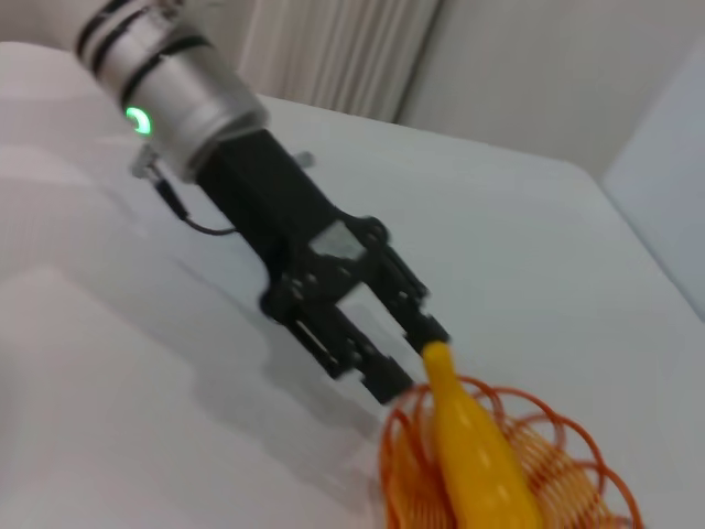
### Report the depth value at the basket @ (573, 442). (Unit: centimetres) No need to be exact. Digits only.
39

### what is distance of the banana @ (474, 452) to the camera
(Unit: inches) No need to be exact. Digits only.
12

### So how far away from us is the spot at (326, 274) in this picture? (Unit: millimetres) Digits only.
276

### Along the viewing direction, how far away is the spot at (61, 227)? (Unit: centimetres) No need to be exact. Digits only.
40

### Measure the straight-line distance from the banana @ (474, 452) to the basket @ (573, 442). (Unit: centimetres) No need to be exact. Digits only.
11

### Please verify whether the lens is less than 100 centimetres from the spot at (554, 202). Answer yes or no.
yes

